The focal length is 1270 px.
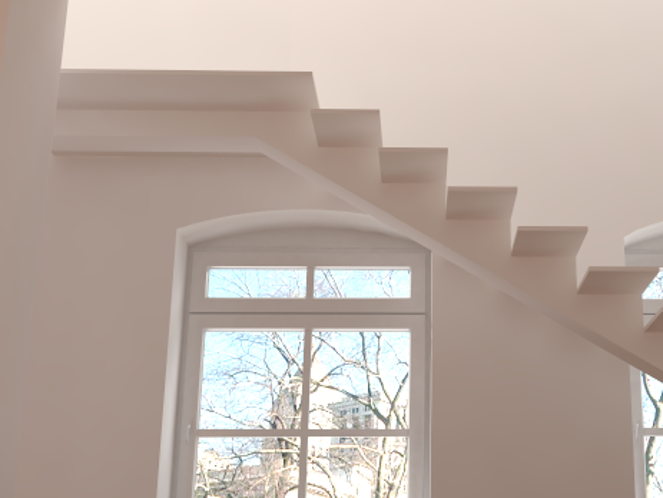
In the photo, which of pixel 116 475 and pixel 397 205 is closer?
pixel 397 205

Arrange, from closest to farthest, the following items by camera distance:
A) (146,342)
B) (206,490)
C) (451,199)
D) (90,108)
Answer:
(451,199)
(90,108)
(146,342)
(206,490)

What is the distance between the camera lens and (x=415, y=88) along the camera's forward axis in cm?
674

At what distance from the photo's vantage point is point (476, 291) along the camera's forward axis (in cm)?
644

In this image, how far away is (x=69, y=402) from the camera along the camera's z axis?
21.1ft

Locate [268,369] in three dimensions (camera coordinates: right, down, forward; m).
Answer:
(-0.40, 0.79, 8.55)

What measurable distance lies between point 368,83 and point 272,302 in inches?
49.9

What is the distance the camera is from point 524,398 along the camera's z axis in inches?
248

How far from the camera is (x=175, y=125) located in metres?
6.06

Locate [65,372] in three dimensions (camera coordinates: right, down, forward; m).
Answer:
(-1.29, 0.60, 6.48)

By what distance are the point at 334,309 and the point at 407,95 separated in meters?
1.20

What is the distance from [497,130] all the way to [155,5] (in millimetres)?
1978

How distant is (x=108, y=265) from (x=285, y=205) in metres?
0.93

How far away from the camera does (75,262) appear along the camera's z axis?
261 inches

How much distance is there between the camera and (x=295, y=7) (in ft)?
22.7

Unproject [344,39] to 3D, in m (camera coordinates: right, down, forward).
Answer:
(0.07, -1.13, 6.84)

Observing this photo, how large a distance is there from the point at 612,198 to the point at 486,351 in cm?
104

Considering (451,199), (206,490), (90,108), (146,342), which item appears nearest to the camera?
(451,199)

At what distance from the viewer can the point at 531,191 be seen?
6.55m

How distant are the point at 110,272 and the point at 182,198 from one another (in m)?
0.51

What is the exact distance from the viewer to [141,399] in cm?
642

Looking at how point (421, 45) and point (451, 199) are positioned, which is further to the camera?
point (421, 45)

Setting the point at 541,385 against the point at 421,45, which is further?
the point at 421,45
